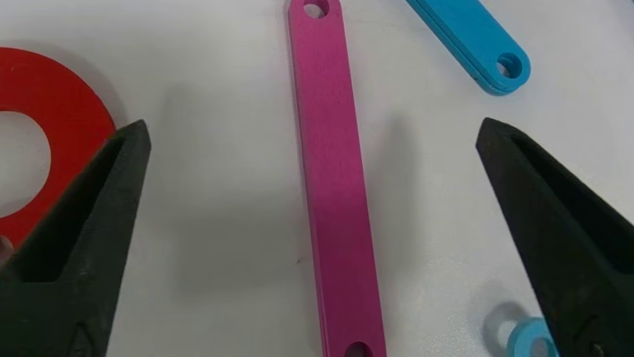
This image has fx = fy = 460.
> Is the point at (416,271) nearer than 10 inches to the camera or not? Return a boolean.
true
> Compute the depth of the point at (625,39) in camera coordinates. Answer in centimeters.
19 centimeters
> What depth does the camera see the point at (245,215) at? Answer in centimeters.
15 centimeters
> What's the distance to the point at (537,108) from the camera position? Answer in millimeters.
179 millimeters
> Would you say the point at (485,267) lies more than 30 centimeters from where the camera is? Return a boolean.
false
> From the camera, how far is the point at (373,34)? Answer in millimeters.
167 millimeters
